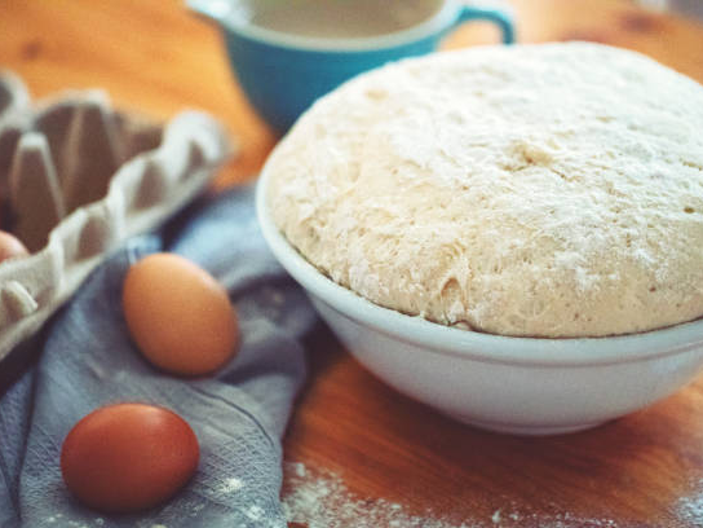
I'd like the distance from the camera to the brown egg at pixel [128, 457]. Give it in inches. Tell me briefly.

17.8 inches or so.

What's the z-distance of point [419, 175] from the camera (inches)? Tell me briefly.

18.7 inches from the camera.

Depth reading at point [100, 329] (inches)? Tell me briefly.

Roughly 21.4 inches from the viewpoint.

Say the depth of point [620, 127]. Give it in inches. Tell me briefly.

Roughly 18.9 inches.

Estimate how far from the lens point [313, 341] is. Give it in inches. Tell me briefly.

Approximately 22.4 inches.

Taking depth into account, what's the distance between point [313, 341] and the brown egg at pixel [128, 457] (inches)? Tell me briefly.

Straight line: 5.5 inches.

